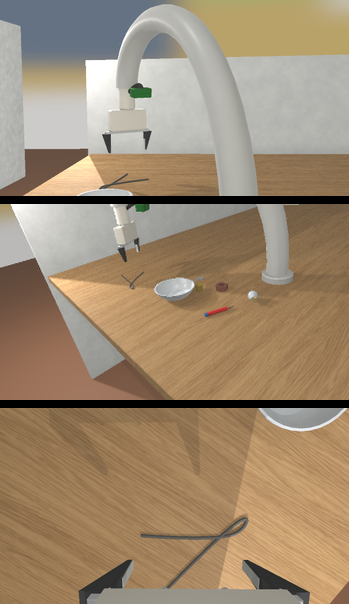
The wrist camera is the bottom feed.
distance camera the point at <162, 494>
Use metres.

0.23 m

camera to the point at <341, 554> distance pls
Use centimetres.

24 cm

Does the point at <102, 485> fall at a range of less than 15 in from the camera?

yes

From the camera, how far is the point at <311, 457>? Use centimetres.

23 cm

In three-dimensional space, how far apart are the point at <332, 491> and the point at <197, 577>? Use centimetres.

22 cm

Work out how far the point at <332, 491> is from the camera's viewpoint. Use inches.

9 in

